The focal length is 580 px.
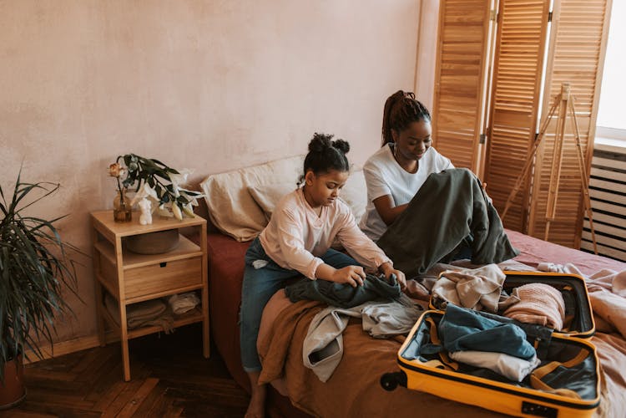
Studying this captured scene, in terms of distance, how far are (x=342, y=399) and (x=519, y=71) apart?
8.06 feet

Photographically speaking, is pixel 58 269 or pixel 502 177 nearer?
pixel 58 269

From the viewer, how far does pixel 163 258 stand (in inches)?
92.2

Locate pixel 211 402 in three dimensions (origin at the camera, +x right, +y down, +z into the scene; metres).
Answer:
(-0.39, 0.74, 2.24)

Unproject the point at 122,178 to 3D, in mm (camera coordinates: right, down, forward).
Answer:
(-838, -134, 2559)

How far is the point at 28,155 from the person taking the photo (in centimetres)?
236

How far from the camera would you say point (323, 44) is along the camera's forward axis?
308 cm

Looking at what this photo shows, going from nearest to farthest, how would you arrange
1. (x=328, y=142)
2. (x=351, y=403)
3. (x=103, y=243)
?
1. (x=351, y=403)
2. (x=328, y=142)
3. (x=103, y=243)

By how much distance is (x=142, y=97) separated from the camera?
2561mm

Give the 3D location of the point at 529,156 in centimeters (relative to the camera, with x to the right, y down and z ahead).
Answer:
(123, -30, 331)

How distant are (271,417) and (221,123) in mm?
1386

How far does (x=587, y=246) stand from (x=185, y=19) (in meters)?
2.63

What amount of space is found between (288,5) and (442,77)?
1049 millimetres

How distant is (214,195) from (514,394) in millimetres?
1740

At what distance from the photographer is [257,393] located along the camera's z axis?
6.82 feet

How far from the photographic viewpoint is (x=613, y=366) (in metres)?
1.54

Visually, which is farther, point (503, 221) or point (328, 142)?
point (503, 221)

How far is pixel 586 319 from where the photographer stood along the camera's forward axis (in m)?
1.68

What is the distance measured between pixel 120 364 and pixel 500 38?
107 inches

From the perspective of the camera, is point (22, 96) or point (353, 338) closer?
point (353, 338)

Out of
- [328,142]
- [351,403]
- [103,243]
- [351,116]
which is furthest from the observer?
[351,116]

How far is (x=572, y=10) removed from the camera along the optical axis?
10.4ft

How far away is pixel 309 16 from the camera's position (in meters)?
2.99
